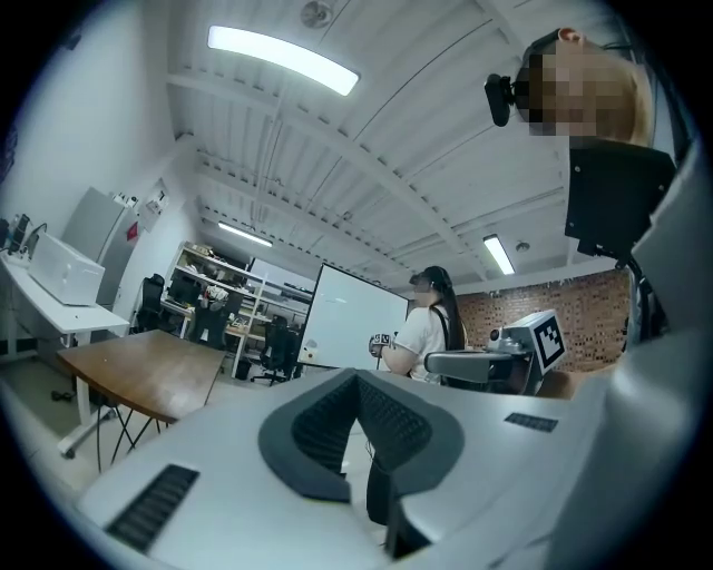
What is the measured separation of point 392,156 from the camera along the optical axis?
6.900ft

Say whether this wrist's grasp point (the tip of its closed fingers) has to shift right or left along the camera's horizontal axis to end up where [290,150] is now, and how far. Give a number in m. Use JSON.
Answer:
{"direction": "left", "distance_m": 1.129}

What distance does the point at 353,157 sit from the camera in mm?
1980

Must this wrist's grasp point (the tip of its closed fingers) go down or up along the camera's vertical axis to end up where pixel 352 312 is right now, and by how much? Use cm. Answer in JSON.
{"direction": "down", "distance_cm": 38.5}

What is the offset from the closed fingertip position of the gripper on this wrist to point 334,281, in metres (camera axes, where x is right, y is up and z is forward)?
(-0.314, 0.022, 1.977)

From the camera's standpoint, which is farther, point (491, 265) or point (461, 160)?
point (491, 265)

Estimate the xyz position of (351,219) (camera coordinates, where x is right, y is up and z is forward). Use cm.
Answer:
(-17.7, 134.7, 373.0)

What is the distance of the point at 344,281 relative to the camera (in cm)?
217.5

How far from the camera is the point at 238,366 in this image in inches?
114.12

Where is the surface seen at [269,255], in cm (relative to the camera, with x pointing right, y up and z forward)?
(-319.6, 82.0, 553.0)

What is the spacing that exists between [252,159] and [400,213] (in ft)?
9.995

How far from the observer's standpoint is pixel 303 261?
5.982 m

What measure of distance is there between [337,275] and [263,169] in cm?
261.8

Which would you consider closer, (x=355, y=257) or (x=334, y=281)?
(x=334, y=281)

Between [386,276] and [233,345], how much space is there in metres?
5.403

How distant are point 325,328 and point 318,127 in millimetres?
2540

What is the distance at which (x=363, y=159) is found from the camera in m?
2.050

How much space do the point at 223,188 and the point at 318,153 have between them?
287.7cm

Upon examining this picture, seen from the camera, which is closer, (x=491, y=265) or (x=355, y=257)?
(x=491, y=265)

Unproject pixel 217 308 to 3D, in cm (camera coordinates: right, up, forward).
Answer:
(-253.7, -54.7, 248.1)

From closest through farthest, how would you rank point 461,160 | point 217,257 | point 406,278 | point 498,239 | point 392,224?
point 461,160
point 498,239
point 392,224
point 217,257
point 406,278

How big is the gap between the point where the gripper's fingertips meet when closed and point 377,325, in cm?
234.4

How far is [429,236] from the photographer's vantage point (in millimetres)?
3708

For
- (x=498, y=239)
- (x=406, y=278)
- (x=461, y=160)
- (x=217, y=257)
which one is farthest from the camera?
(x=406, y=278)

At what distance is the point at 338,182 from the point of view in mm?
2762

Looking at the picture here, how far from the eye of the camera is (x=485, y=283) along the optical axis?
4329 mm

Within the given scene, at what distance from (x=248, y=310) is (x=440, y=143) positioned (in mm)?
5713
